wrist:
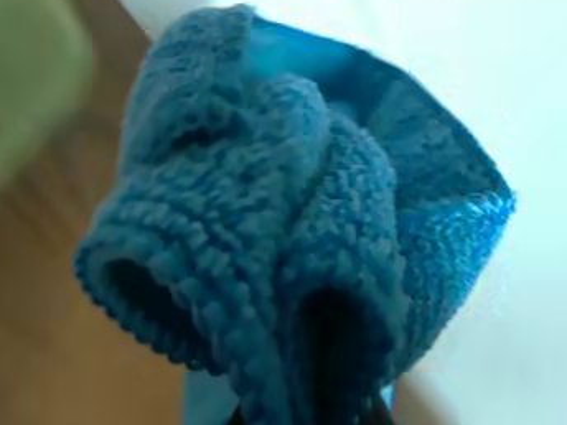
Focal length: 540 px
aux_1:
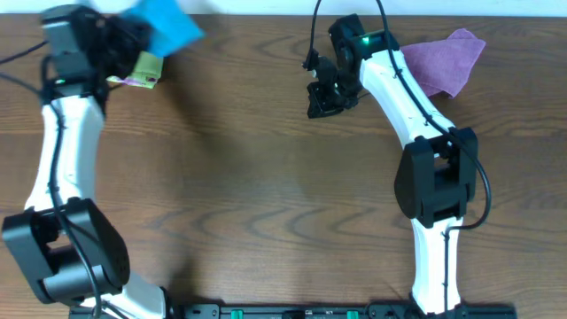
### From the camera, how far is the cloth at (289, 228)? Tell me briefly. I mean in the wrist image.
It's about 0.076 m away.

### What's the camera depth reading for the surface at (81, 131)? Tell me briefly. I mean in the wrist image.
I'd estimate 0.341 m.

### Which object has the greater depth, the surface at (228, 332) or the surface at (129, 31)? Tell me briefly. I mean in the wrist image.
The surface at (129, 31) lies farther out.

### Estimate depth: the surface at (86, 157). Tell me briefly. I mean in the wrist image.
Around 0.344 m.

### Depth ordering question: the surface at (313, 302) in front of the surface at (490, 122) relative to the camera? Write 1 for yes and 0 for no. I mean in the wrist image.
1

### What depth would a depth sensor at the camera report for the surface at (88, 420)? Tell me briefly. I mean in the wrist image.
It's roughly 0.338 m from the lens.

